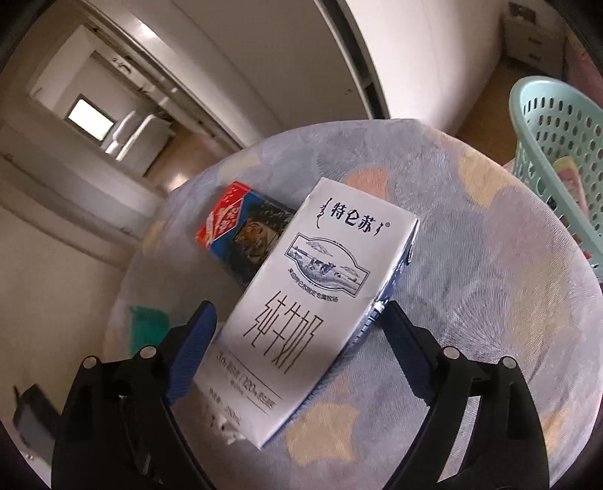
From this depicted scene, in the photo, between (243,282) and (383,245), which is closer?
(383,245)

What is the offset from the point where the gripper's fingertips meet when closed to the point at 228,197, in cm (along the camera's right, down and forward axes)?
(-5.2, -7.0, 2.7)

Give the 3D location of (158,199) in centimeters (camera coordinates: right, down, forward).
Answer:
(-136.6, -43.7, 189.4)

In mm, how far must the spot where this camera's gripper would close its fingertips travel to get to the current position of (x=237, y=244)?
54

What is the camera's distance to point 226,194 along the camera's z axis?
0.158 m

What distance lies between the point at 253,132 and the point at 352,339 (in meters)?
0.956

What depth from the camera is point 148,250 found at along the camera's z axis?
223mm

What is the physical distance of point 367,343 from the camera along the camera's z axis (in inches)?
4.14

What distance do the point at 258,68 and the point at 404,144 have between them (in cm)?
70.6

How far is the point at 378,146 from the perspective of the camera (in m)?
0.143

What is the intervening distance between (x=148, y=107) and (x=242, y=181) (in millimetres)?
4499

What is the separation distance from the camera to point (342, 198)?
3.84 inches

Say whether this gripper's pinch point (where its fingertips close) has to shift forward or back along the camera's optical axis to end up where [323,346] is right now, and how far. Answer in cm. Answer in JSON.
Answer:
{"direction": "back", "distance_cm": 4.6}

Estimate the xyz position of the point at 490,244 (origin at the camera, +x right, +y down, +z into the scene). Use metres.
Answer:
(0.099, 0.000, 0.092)

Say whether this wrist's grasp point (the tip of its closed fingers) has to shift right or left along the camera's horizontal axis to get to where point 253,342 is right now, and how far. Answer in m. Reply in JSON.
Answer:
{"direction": "left", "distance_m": 0.022}

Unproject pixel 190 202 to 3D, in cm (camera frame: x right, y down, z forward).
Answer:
(-10.9, -4.2, 20.8)

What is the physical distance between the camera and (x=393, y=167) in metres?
0.133

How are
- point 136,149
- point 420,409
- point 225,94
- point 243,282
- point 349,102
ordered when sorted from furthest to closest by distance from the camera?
point 136,149, point 225,94, point 349,102, point 243,282, point 420,409

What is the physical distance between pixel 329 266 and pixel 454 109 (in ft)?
3.271

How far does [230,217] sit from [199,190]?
8.9cm

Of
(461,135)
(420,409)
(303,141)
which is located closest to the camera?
(420,409)

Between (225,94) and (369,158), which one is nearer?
(369,158)

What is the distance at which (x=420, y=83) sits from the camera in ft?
1.412

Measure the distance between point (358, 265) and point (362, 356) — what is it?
0.051 meters

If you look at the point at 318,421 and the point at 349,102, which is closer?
the point at 318,421

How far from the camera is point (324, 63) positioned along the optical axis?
388 mm

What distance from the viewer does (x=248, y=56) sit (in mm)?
542
